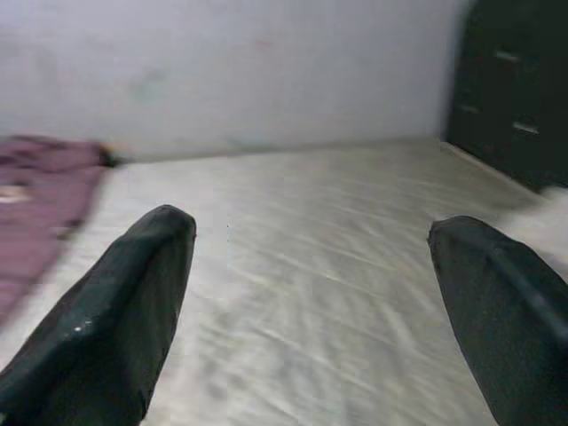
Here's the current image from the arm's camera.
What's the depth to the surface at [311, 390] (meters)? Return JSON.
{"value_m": 0.51}

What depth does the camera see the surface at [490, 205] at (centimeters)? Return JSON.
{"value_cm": 96}

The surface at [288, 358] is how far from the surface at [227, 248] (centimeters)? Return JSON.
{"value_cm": 33}

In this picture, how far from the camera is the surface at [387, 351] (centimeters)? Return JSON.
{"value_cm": 56}

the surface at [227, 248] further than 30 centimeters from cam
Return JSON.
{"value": true}

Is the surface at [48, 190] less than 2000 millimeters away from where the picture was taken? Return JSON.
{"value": true}

